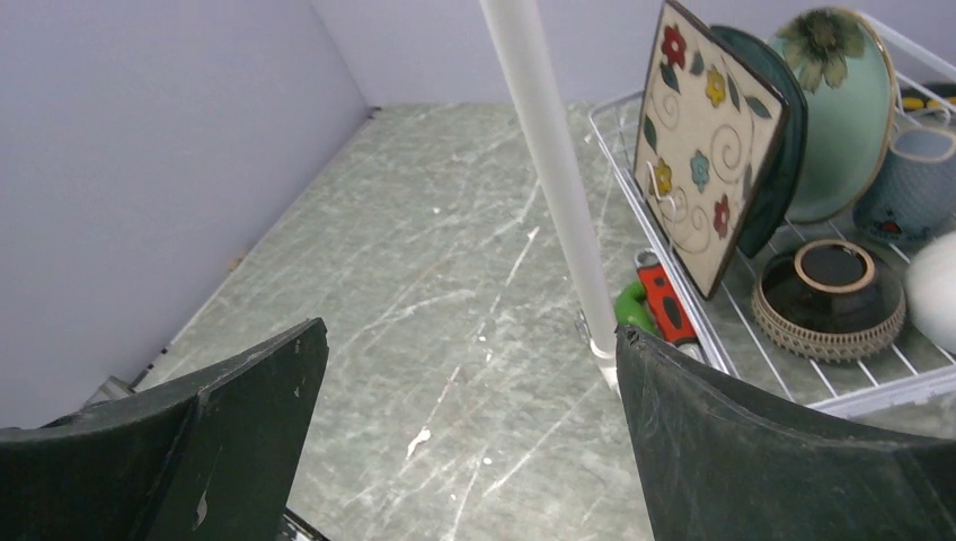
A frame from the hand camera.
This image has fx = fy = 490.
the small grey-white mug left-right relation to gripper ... right
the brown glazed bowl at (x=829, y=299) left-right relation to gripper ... right
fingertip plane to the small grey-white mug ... 230mm
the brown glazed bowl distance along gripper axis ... 143mm
